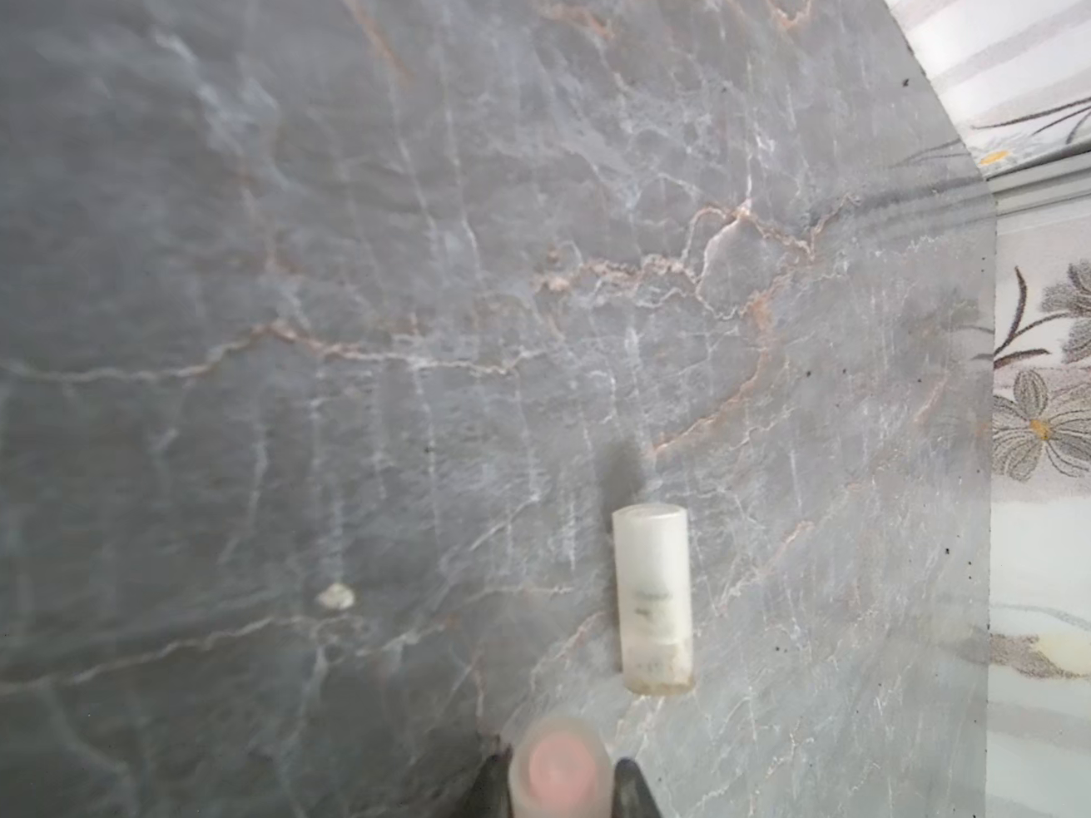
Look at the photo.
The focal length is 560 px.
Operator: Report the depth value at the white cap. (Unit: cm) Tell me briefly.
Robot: Around 11.3 cm.
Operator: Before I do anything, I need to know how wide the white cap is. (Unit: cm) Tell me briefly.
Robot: Probably around 1.5 cm.
